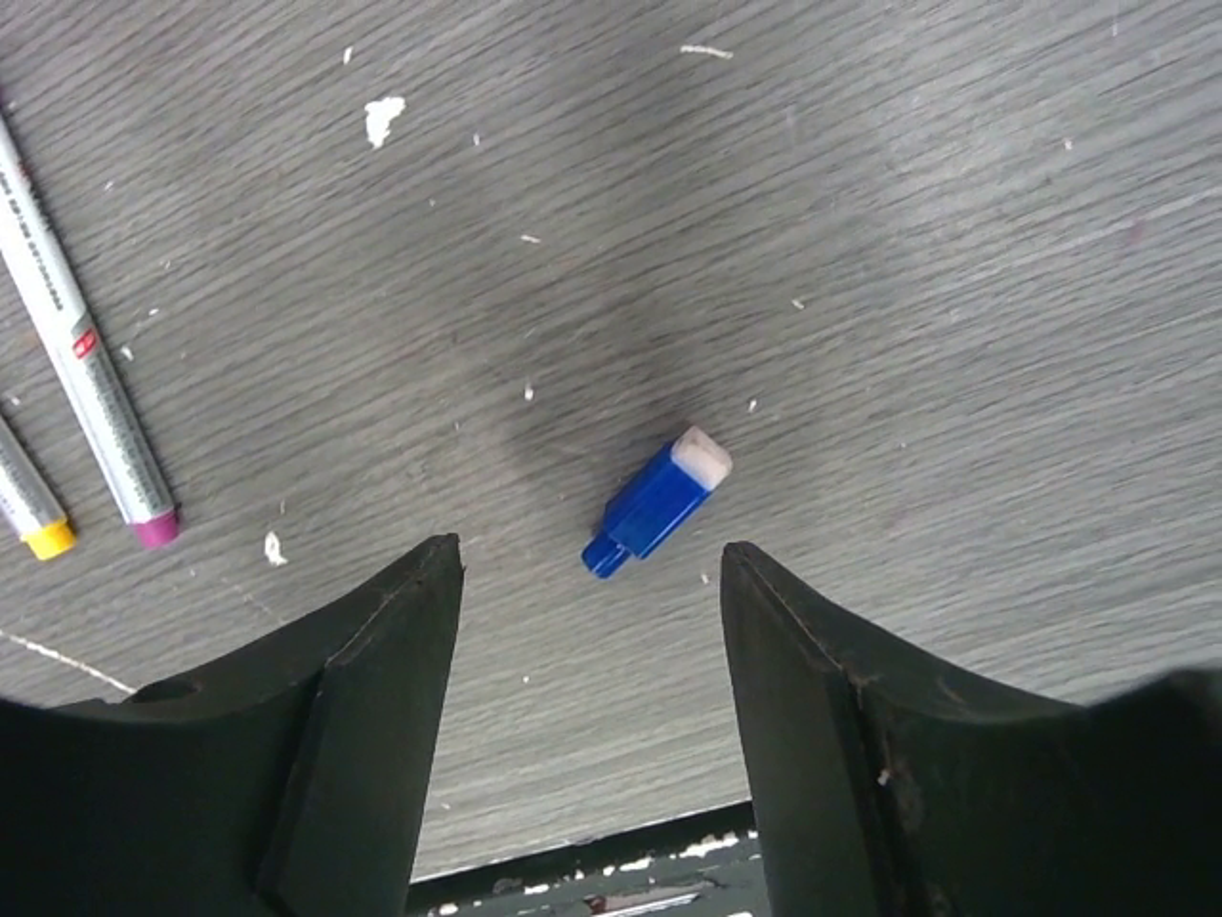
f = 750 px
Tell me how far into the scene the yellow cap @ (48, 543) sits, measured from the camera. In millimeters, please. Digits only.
185

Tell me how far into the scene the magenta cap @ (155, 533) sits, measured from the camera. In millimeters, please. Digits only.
180

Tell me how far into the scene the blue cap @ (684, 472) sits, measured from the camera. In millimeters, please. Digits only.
159

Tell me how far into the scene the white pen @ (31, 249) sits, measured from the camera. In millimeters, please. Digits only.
157

